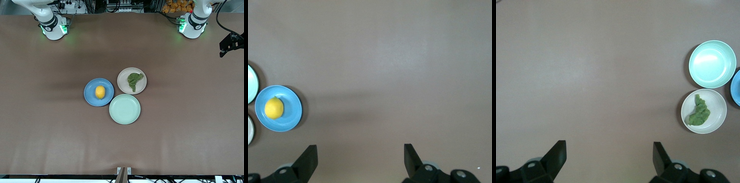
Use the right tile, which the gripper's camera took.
Estimate the beige-pink plate at 717,110's real width, not how big it looks in the image. (Unit: cm) 19.9 cm
what is distance between the dark green lettuce at 699,111 and the beige-pink plate at 717,110
(Unit: cm) 8.8 cm
